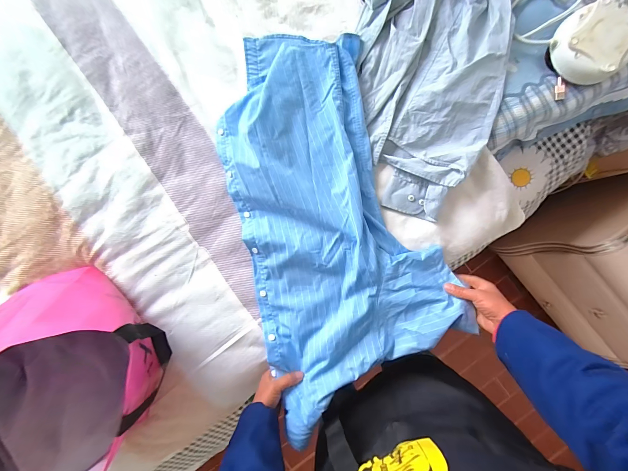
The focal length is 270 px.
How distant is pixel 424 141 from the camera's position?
0.498 m

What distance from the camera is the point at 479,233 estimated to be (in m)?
0.519

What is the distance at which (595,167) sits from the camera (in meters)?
0.711

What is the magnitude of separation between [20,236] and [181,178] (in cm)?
29.1

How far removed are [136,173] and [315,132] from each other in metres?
0.342

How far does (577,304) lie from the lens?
861 millimetres

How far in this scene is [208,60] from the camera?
520 millimetres

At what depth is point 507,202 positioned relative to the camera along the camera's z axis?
50.4 centimetres

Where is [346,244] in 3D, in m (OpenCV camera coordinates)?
(0.059, 0.016, 0.487)

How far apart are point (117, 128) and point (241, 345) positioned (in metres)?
0.468

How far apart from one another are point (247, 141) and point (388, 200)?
0.930 feet

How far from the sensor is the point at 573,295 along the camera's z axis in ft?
2.808

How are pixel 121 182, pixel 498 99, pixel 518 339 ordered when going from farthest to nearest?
pixel 121 182
pixel 498 99
pixel 518 339

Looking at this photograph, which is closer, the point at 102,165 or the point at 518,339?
the point at 518,339

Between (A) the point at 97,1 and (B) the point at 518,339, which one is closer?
(B) the point at 518,339

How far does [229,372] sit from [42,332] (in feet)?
0.967

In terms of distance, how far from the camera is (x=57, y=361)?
1.243 ft

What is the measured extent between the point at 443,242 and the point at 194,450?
721 mm

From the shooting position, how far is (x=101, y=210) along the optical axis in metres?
0.496

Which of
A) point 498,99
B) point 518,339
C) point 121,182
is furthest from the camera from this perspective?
point 121,182

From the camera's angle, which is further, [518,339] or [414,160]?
[414,160]

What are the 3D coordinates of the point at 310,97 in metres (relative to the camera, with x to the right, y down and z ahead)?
(-0.007, -0.257, 0.499)

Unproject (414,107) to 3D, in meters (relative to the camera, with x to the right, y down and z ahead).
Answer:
(0.181, -0.230, 0.481)
